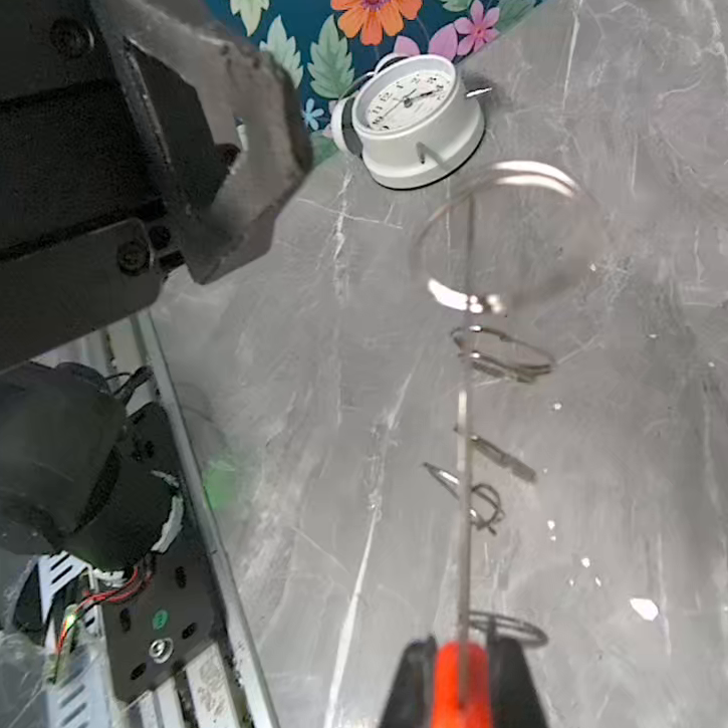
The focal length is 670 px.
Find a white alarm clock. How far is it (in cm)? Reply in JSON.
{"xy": [407, 123], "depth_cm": 57.7}
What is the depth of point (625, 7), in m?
0.649
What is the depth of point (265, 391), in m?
0.512
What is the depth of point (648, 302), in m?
0.441
